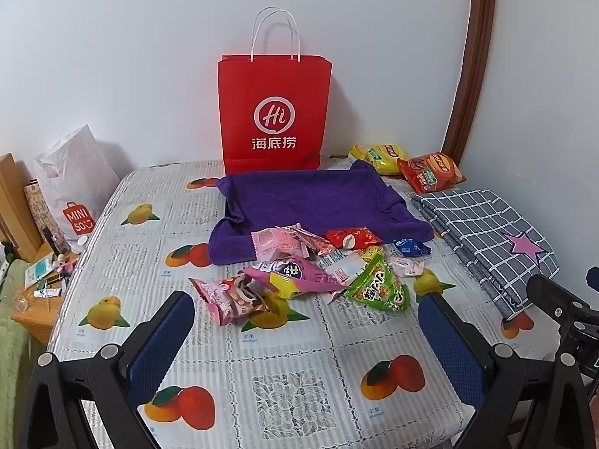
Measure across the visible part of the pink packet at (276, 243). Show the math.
True span ≈ 6.8 cm
Edges: (254, 245), (301, 241)
Span in the image = √((301 - 254)² + (245 - 241)²) = 47 px
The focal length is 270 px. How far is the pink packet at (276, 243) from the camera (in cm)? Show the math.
Distance from the camera = focal length · true span / span in the image = 270 · 6.8 / 47 = 39.1 cm
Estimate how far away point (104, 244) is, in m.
0.388
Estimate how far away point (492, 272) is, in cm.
36.6
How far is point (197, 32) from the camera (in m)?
0.462
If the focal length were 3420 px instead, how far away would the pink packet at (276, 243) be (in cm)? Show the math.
Distance from the camera = focal length · true span / span in the image = 3420 · 6.8 / 47 = 494.8 cm
